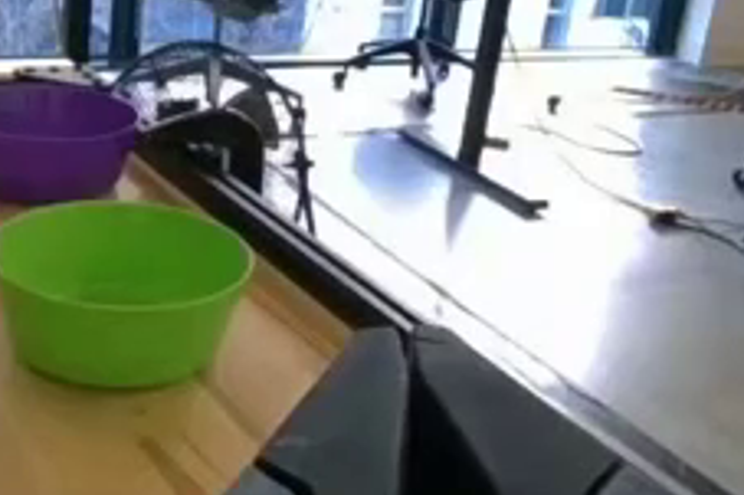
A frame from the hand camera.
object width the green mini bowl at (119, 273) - 100 millimetres
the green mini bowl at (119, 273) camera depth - 526 millimetres
